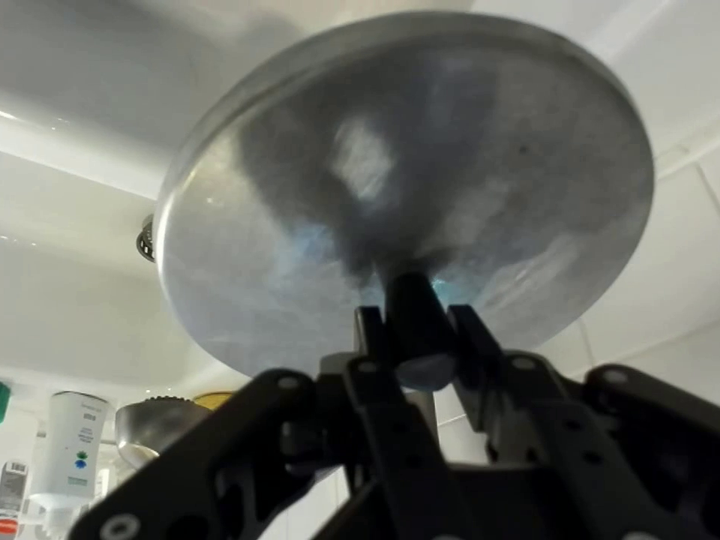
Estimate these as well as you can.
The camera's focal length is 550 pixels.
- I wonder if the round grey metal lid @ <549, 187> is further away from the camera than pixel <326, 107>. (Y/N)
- Y
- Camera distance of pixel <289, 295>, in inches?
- Approximately 7.0 inches
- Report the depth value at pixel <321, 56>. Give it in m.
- Approximately 0.127 meters
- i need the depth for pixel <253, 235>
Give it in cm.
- Approximately 15.8 centimeters
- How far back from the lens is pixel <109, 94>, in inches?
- Approximately 16.0 inches
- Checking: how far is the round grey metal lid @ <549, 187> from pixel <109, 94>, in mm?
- Approximately 366 millimeters
